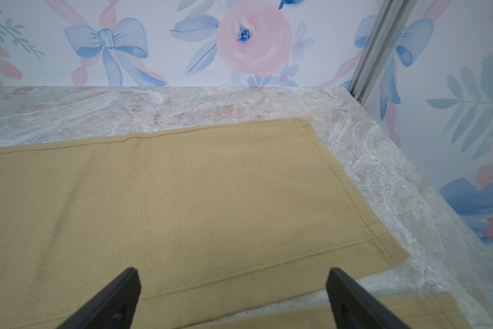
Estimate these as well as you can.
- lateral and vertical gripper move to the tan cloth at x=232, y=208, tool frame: 0.8 centimetres left and 4.3 centimetres down
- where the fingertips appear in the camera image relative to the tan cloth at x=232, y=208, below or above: below
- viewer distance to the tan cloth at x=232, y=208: 20.7 centimetres
